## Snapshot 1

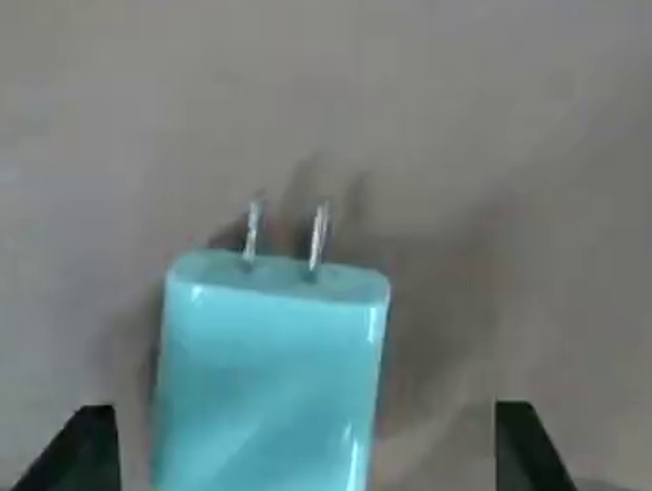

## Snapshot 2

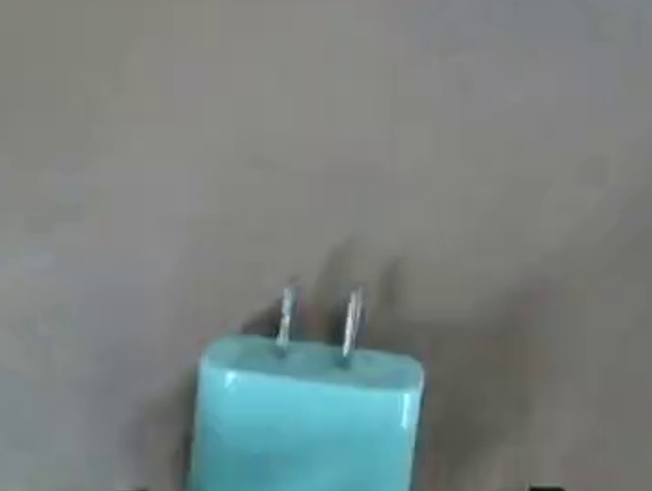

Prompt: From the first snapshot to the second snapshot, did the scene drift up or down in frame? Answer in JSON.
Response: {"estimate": "down"}

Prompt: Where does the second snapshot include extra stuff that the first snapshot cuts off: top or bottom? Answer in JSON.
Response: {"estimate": "top"}

